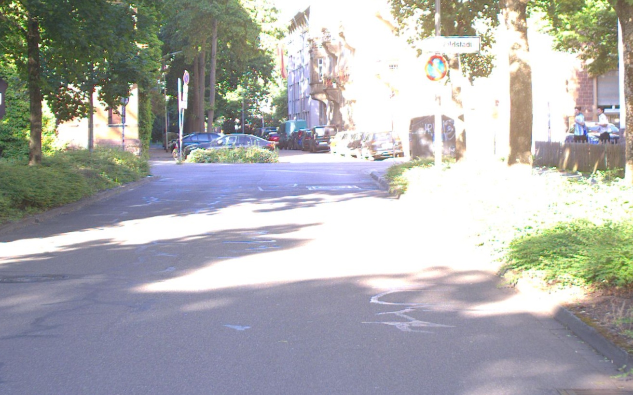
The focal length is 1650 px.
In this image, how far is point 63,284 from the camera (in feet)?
56.2

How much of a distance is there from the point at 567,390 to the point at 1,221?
1805cm

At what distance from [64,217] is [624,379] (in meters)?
21.8

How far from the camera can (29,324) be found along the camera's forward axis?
44.5ft

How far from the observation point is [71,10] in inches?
1467

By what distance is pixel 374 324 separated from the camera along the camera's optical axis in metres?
13.4

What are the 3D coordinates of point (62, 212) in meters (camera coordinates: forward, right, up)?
(31.48, -4.84, -0.28)

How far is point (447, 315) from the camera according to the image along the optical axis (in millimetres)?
14101

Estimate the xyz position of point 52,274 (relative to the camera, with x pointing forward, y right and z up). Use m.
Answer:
(18.51, -2.95, -0.86)

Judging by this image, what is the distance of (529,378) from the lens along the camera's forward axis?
10.6 meters

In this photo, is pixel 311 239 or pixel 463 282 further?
pixel 311 239

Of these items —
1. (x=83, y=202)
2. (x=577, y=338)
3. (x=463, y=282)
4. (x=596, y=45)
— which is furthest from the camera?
(x=596, y=45)

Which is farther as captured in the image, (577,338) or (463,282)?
(463,282)

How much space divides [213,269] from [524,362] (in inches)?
312

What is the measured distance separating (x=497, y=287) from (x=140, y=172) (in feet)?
102

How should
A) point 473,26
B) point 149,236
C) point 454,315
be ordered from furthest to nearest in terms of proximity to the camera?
point 473,26 → point 149,236 → point 454,315

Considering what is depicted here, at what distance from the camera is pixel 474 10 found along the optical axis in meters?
38.0

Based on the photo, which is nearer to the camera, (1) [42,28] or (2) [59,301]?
(2) [59,301]

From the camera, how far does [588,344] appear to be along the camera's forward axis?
12.4 metres

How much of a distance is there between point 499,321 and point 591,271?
4.74 feet

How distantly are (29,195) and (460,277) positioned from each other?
1364cm

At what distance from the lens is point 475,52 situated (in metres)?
35.5

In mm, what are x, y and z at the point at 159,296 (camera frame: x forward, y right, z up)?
(15694, -1488, -927)
